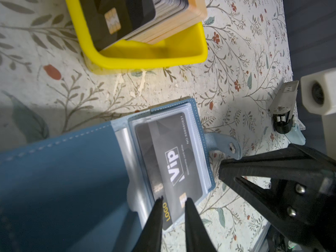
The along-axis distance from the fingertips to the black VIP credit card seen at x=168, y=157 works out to 1.2 in.
